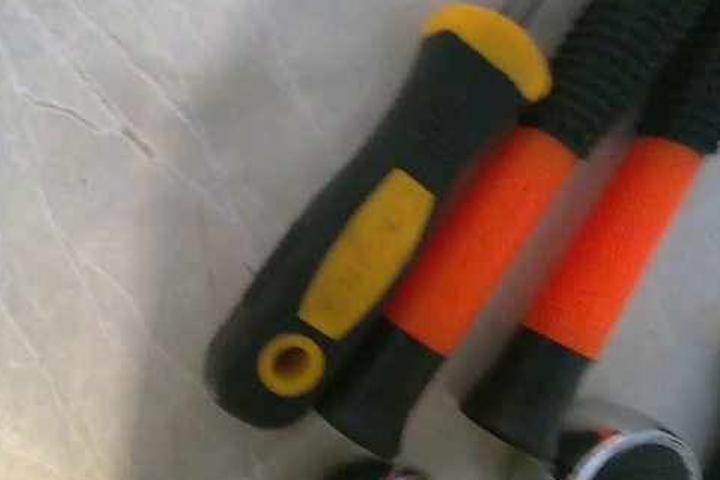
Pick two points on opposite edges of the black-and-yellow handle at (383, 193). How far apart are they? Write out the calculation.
Actual size ≈ 6.1 cm
Edges: (222, 408), (513, 22)
Size in the image = √((513 − 222)² + (408 − 22)²) = 483 px
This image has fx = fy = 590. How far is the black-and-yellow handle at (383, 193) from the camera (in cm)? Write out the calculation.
Depth = focal length × actual size / size in the image = 590 × 6.1 / 483 = 7.5 cm
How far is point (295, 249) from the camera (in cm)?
7.4
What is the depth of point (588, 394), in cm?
10.2
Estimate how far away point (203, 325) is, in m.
0.09
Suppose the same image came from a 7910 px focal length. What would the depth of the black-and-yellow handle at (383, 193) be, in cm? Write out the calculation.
Depth = focal length × actual size / size in the image = 7910 × 6.1 / 483 = 99.9 cm
